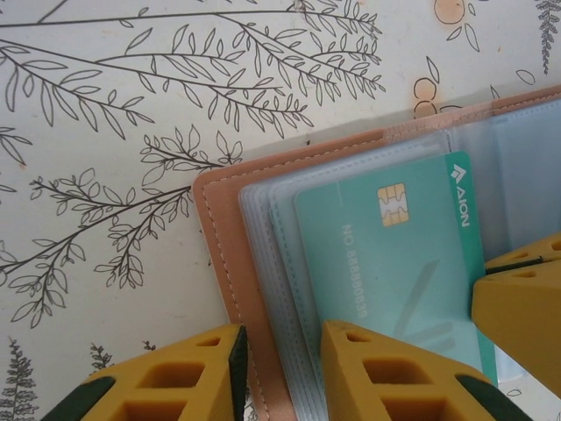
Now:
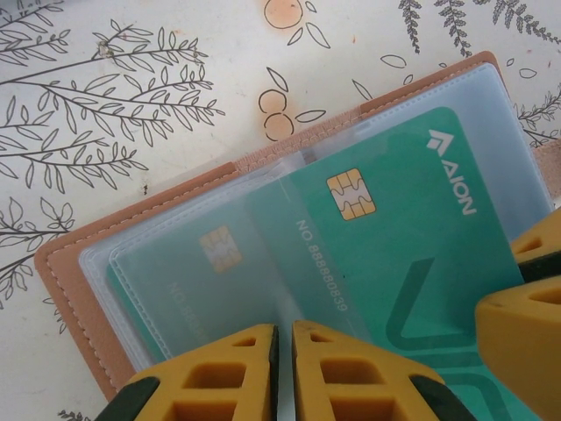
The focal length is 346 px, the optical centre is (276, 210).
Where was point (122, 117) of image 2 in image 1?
[301, 72]
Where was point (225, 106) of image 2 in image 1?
[387, 84]
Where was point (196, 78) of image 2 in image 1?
[369, 51]
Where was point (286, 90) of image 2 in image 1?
[437, 82]
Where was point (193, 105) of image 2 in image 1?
[361, 76]
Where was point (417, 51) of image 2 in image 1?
[546, 72]
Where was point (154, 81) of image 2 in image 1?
[334, 44]
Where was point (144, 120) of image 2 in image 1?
[318, 79]
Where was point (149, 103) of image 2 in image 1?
[326, 64]
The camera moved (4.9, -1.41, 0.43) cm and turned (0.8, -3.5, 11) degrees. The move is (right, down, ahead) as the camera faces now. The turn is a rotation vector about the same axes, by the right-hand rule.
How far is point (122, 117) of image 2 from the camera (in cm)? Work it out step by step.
In image 1: (301, 72)
Lens distortion: small
With the camera's turn undone = (301, 72) rotated by (-0.8, 3.5, -11) degrees = (296, 73)
Shift in x = 296 - 122 = 174 px
Pixels from centre = 296 - 276 = 20 px
Depth = (focal length * move right - pixels from centre * move ahead) / shift = (346 * 4.9 - 20 * 0.43) / 174 = (1695.4 - 8.6) / 174 = 1686.8 / 174 = 9.7 cm
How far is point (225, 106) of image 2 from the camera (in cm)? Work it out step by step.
In image 1: (387, 84)
Lens distortion: small
With the camera's turn undone = (387, 84) rotated by (-0.8, 3.5, -11) degrees = (384, 66)
Shift in x = 384 - 225 = 159 px
Pixels from centre = 384 - 276 = 108 px
Depth = (focal length * move right - pixels from centre * move ahead) / shift = (346 * 4.9 - 108 * 0.43) / 159 = (1695.4 - 46.44) / 159 = 1648.96 / 159 = 10.4 cm
